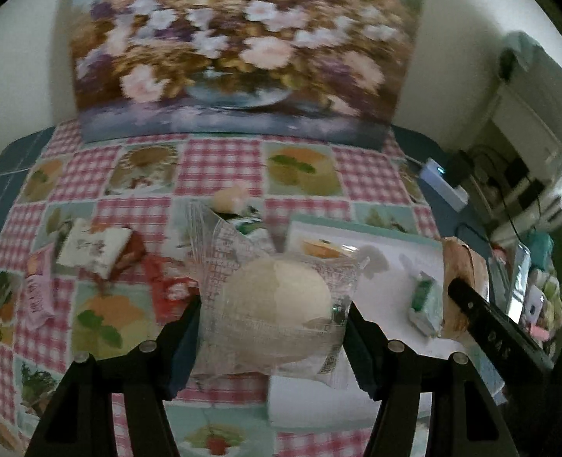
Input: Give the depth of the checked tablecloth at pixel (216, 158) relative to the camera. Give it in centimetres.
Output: The camera sees the checked tablecloth at pixel (216, 158) at a depth of 34.2 centimeters.
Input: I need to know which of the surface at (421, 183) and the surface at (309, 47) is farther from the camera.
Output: Between the surface at (421, 183) and the surface at (309, 47), the greater distance from the camera belongs to the surface at (421, 183).
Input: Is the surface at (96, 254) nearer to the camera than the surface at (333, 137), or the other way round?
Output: In the comparison between the surface at (333, 137) and the surface at (96, 254), the closer to the camera is the surface at (96, 254).
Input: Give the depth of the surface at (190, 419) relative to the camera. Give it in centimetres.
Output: The surface at (190, 419) has a depth from the camera of 16.5 centimeters.
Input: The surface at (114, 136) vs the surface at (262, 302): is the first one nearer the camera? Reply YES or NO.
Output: NO
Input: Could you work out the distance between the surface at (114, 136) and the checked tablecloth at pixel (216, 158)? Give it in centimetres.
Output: Between the surface at (114, 136) and the checked tablecloth at pixel (216, 158), the distance is 21.5 centimeters.
